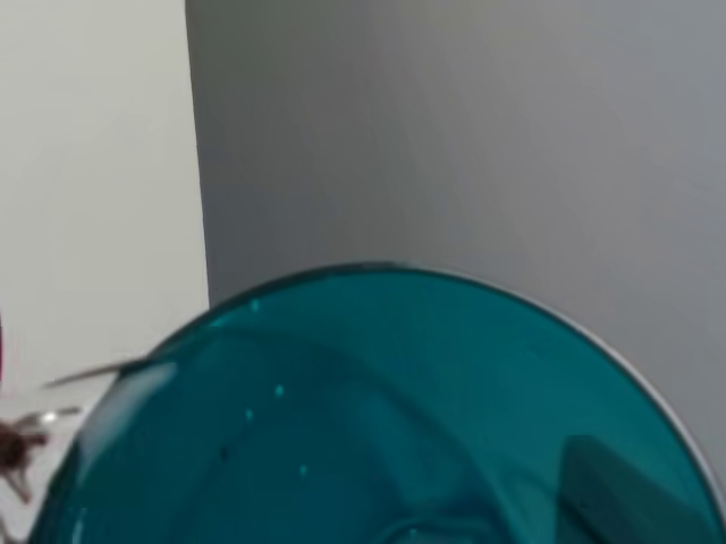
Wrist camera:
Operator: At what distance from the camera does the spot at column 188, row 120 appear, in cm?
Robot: 26.3 centimeters
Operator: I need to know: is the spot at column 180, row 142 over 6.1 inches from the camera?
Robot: Yes
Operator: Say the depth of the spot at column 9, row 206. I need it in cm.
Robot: 20.2 centimeters
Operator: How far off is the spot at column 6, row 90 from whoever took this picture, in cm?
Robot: 20.6 centimeters
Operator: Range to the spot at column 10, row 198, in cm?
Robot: 20.3 centimeters
